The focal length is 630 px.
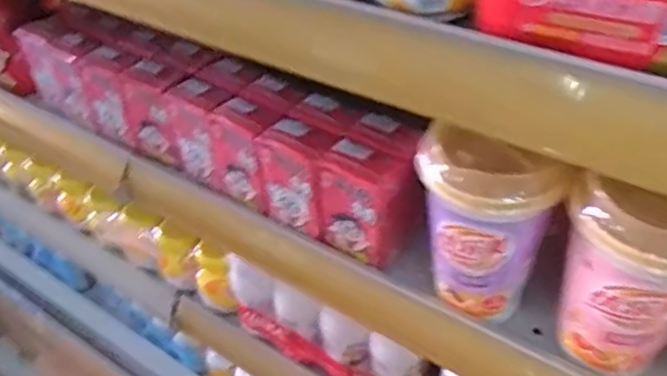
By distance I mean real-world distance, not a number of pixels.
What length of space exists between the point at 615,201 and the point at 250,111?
25.8 centimetres

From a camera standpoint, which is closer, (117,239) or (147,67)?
(147,67)

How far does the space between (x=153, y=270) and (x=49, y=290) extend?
72.5cm

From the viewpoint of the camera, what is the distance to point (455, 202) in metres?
0.35

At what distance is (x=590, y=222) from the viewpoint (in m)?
0.32

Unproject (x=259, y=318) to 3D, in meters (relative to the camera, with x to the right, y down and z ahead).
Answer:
(-0.072, 0.126, 0.615)

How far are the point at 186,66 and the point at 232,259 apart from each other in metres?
0.18

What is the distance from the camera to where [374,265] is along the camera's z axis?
0.45m

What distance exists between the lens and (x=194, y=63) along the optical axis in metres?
0.52

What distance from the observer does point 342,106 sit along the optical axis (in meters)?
0.46

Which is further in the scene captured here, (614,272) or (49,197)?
(49,197)

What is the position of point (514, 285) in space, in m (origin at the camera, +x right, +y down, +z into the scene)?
(0.111, 0.059, 0.387)

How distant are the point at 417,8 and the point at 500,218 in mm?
123

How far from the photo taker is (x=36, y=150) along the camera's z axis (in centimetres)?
72.8

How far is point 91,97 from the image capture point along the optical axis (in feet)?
1.86

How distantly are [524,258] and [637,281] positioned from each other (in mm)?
69

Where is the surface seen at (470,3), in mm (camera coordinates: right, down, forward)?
(63, -85, 285)

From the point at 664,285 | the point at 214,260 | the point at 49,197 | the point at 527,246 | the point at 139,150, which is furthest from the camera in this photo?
the point at 49,197

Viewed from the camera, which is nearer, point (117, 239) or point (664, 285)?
point (664, 285)

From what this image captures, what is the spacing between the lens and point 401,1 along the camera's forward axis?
29.4 centimetres

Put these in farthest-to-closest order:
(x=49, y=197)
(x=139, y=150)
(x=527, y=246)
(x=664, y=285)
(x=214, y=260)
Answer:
(x=49, y=197) > (x=214, y=260) > (x=139, y=150) > (x=527, y=246) > (x=664, y=285)

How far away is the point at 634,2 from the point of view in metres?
0.23

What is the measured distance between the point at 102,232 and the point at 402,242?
0.40 meters
